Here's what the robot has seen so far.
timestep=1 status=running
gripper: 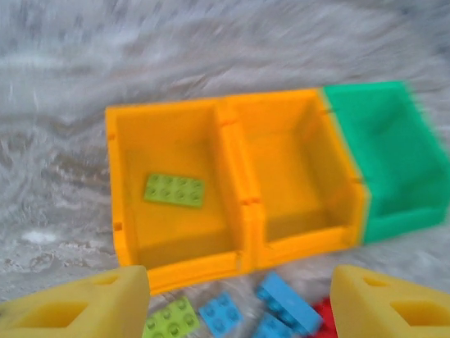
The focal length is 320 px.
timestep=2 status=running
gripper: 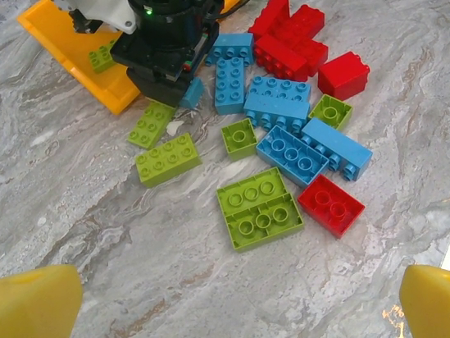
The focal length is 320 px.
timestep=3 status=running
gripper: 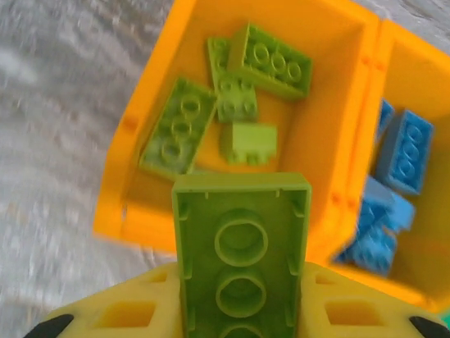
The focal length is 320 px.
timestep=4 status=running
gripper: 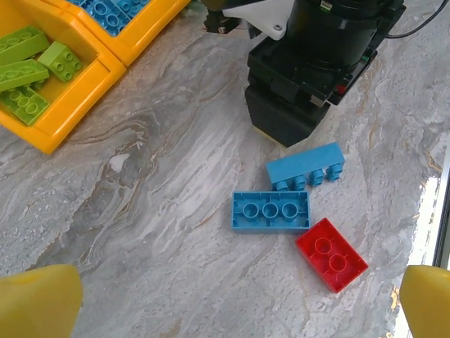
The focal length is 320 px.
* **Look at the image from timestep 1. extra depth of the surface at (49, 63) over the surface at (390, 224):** 9 cm
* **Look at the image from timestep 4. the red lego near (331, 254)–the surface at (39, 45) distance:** 40 cm
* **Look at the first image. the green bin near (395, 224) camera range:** 35 cm
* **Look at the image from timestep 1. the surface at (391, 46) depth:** 55 cm
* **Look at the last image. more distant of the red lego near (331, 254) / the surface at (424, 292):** the red lego near (331, 254)
